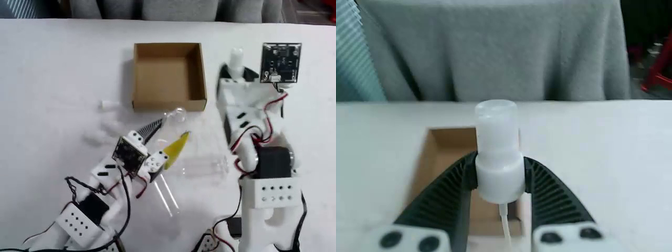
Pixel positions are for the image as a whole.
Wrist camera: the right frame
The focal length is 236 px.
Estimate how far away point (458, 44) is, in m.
0.450
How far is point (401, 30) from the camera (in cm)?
45.0
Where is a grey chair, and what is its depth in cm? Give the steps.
Position in the image: (494, 47)
Endpoints: (370, 50), (626, 50)
Span in the image = 626 - 370 = 256 px
Actual span ~ 52.5 cm
Distance from the camera = focal length * actual span / span in the image = 236 * 52.5 / 256 = 48.4 cm
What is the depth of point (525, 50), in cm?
46.0
